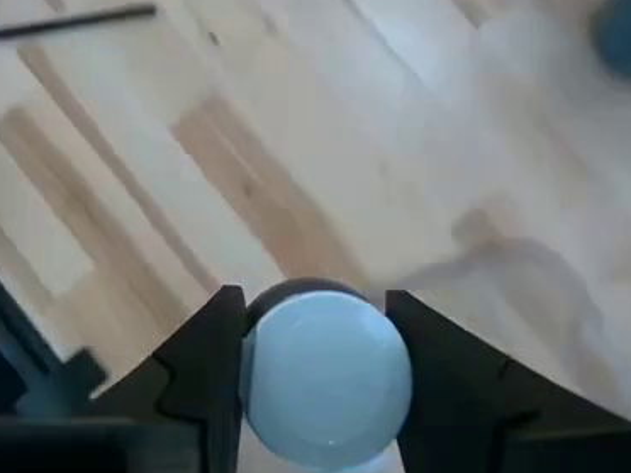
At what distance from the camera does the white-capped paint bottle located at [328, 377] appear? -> 8.3 centimeters
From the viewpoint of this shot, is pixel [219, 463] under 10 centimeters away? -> yes
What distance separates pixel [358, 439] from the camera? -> 8.4 centimeters
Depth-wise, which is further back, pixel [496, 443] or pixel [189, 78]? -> pixel [189, 78]
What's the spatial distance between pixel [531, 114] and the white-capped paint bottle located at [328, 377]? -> 29.0 centimeters
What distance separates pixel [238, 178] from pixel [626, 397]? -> 25.6 centimeters
